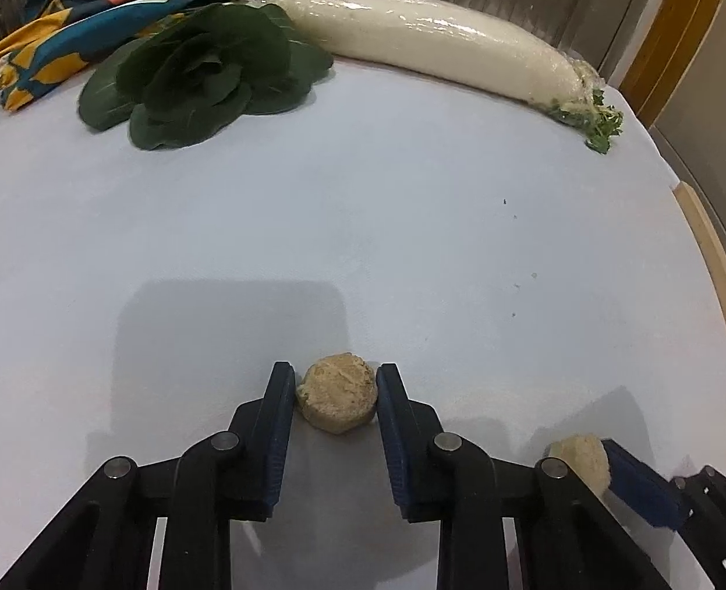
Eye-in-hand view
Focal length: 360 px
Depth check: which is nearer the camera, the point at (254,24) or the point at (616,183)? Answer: The point at (254,24).
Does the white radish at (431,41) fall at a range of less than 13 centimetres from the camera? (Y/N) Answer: N.
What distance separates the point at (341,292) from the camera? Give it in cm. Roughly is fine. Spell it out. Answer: Fifteen centimetres.
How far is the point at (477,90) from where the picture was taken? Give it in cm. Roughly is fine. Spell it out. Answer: Twenty-six centimetres.
